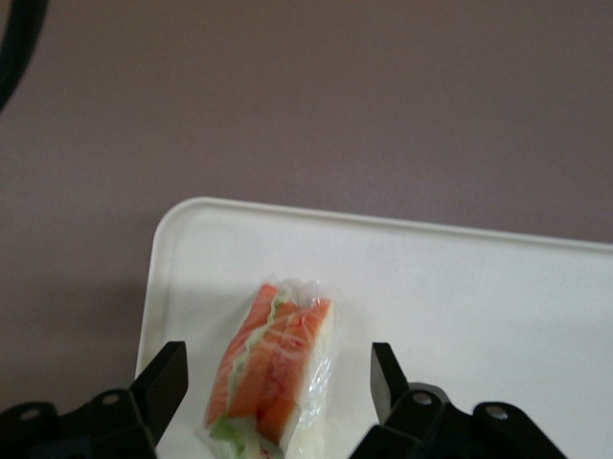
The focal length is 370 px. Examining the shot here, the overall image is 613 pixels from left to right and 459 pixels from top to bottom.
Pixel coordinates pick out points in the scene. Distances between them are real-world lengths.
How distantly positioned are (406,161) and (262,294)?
0.465 ft

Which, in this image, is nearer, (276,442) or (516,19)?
(276,442)

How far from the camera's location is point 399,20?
0.281 meters

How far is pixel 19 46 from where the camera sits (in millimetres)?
270

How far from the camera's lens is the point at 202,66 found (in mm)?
274

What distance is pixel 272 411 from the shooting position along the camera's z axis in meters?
0.170

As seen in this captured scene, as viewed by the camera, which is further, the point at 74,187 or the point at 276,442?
the point at 74,187

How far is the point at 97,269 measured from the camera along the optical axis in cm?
26.1

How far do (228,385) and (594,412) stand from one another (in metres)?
0.264

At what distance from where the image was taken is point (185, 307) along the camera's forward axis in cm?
25.9

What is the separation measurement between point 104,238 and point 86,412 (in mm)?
186

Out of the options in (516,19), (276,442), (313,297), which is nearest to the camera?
(276,442)

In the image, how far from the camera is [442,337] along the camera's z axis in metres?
0.265

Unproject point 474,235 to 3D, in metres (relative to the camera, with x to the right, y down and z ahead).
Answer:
(0.121, 0.001, 0.270)

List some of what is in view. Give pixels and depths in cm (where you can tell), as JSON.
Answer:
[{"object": "cream-beige tray", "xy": [460, 297], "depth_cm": 26.7}, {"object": "clear-wrapped triangular sandwich", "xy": [273, 367]}]

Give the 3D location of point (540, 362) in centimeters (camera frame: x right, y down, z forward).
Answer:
(16.7, 9.3, 26.7)

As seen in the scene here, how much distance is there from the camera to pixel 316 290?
263 mm

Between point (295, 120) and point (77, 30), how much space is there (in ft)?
0.573
